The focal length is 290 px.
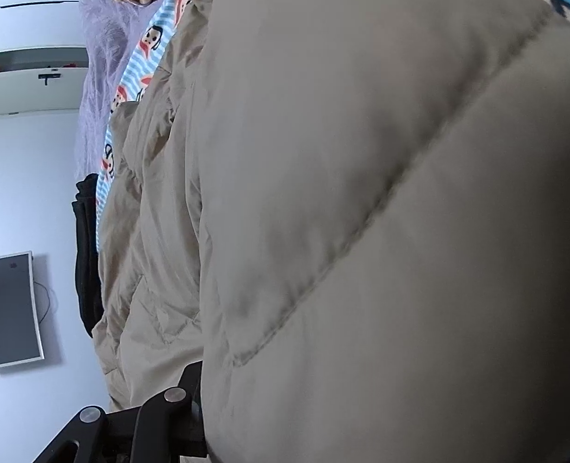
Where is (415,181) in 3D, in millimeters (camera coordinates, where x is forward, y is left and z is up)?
(43, -21, 9)

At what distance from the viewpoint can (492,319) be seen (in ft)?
0.113

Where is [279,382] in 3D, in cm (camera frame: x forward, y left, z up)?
(5.9, 0.1, -3.4)

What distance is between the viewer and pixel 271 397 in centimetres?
5.9

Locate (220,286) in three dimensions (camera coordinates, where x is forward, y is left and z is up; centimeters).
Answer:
(7.5, 1.8, -1.5)

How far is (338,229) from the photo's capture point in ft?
0.169

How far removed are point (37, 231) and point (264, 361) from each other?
2171mm

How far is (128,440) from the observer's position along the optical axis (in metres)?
0.057

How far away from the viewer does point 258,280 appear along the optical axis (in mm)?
65

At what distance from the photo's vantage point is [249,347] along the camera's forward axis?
67 mm

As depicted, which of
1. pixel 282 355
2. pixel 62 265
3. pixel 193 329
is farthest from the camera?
pixel 62 265

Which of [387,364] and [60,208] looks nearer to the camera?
[387,364]

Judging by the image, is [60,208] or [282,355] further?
[60,208]

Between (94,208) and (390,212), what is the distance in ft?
2.560

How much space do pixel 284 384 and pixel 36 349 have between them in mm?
1829

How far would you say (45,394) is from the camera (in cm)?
101.8

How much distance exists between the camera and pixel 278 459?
0.057 metres

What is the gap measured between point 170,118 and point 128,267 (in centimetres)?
12.7

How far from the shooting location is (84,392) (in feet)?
3.930

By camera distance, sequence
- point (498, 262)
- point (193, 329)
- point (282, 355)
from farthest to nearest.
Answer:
point (193, 329) > point (282, 355) > point (498, 262)

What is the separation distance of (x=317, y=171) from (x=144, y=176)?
0.174m

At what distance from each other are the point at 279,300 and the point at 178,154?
0.114m

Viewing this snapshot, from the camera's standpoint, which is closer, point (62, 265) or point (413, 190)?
point (413, 190)
